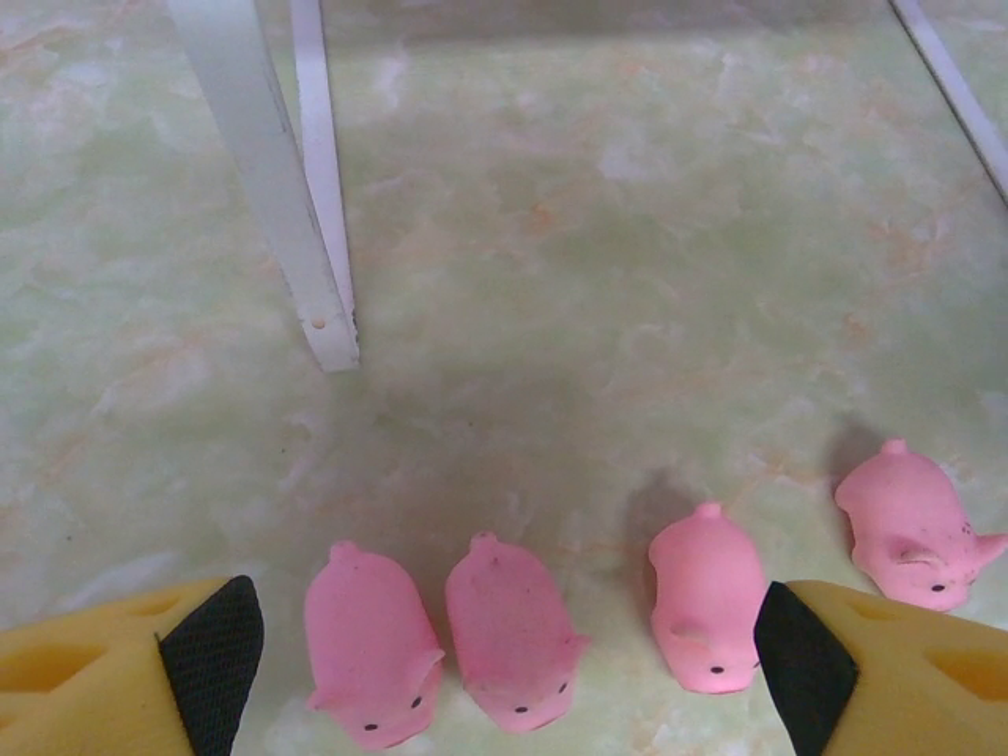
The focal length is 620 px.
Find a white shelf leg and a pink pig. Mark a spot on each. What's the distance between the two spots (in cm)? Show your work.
White shelf leg: pixel (222, 30), depth ≈ 8.8 cm
Pink pig: pixel (375, 654), depth ≈ 14.5 cm
Offset in the image plane ≈ 11.6 cm
Depth offset = 14.5 - 8.8 = 5.7 cm
Distance = √(offset in the image plane² + depth offset²) = √(11.6² + 5.7²) = 12.9 cm
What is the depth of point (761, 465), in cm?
20.2
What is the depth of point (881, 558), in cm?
17.7
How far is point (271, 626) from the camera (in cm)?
16.9
